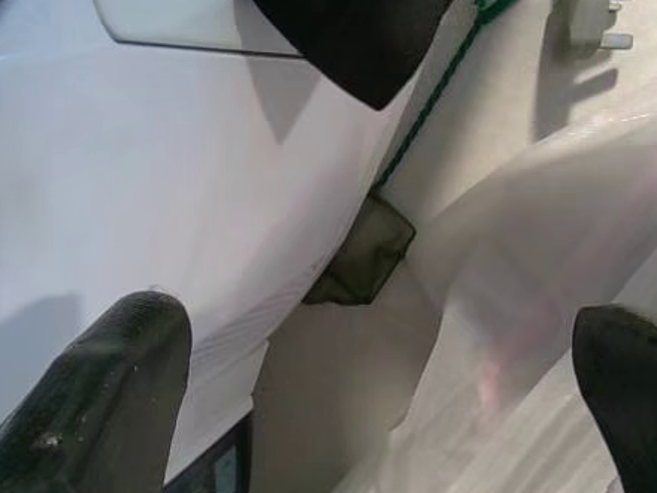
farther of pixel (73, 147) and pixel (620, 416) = pixel (73, 147)
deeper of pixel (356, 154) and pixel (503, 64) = pixel (503, 64)
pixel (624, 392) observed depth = 8.5 centimetres
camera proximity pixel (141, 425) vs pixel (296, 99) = pixel (141, 425)
